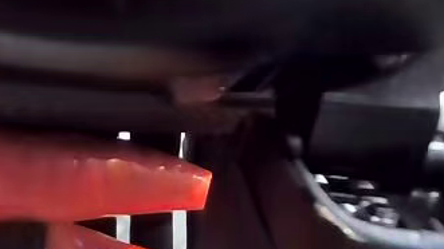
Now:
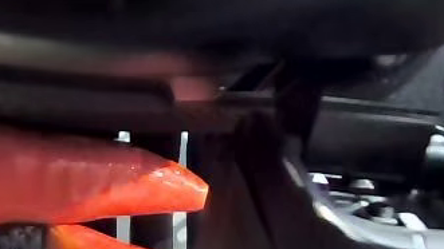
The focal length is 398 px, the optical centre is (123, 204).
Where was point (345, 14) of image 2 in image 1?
on the gripper
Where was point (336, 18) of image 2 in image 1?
on the gripper
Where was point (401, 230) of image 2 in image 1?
on the gripper
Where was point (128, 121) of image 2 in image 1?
on the gripper
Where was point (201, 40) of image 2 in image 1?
on the gripper
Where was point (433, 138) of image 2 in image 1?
on the gripper
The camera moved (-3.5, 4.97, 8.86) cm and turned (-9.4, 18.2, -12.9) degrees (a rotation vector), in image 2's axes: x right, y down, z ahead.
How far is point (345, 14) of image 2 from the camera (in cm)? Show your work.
In image 1: it moves with the camera, so can't triangulate
Depth ≈ 4.5 cm
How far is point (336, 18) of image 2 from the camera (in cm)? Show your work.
In image 1: it moves with the camera, so can't triangulate
Depth ≈ 4.6 cm
